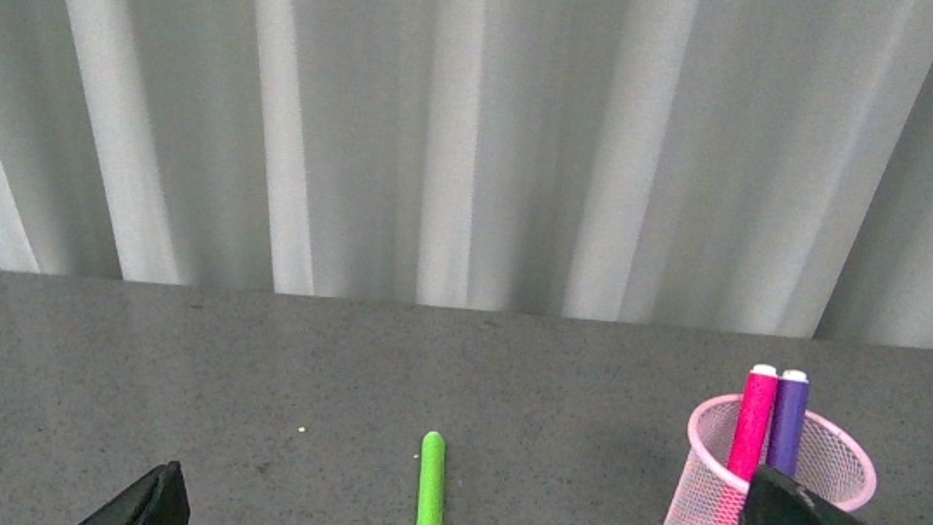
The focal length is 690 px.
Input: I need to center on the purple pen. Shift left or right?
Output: right
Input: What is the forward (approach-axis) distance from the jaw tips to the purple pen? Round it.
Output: about 22 centimeters
